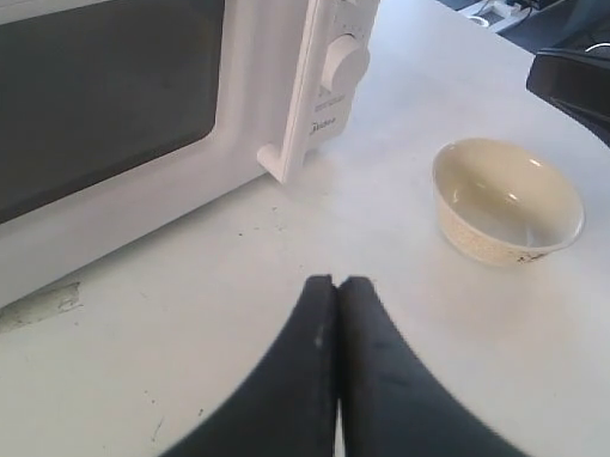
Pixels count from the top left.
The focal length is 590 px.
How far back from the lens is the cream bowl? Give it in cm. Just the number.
50.6
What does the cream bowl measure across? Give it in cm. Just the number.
11.5
